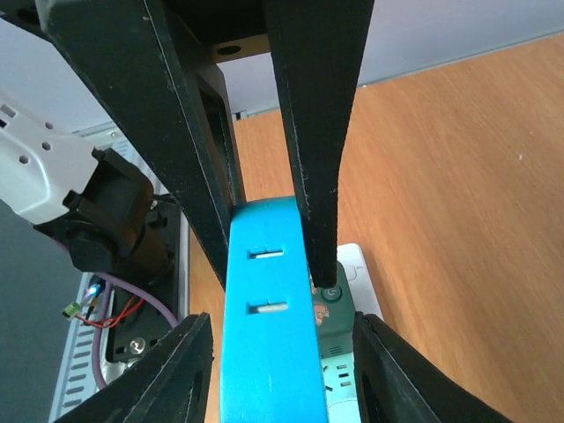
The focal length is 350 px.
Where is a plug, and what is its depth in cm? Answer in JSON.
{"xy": [269, 339], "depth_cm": 5.8}
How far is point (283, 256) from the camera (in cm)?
7.1
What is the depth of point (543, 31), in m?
0.567
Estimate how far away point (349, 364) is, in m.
0.270
